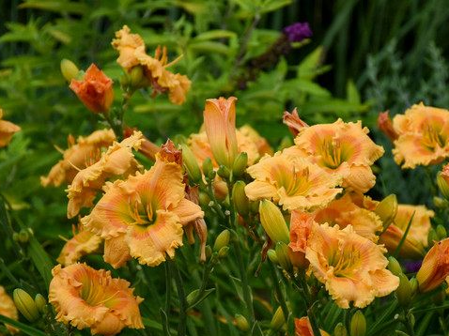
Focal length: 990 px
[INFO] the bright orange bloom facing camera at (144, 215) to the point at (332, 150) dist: 0.27 m
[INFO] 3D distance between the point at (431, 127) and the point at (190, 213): 0.46 m
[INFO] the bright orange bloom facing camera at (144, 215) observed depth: 1.17 m
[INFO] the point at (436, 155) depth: 1.38 m
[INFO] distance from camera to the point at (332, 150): 1.27 m
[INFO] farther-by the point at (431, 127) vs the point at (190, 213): 0.31 m
